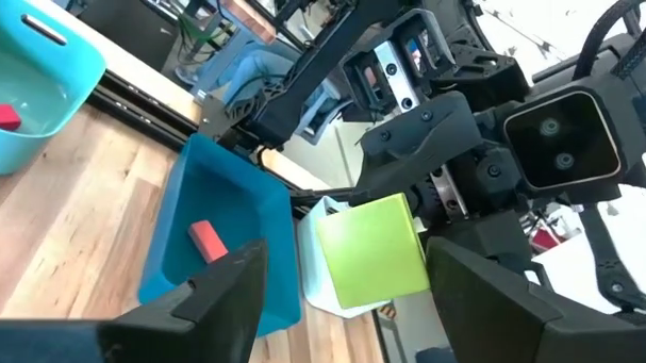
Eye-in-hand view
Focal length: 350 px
If the orange block @ x=201, y=230 were exchanged with the green block @ x=368, y=238, would the orange block @ x=201, y=230 have to travel rightward in the camera's view? Format: JSON -> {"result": "yes"}
Is the list [the green block @ x=368, y=238, the orange block @ x=201, y=230] already sorted by image x from largest to smallest, with x growing rightward? Format: JSON -> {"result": "yes"}
Suppose a lens blur is added that grows stronger with distance from the camera. Which of the orange block @ x=201, y=230 or the green block @ x=368, y=238 would be more blurred? Format: JSON -> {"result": "the orange block"}
Would an on-camera flash light the green block @ x=368, y=238 less strongly than the orange block @ x=201, y=230? Format: JSON -> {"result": "no"}
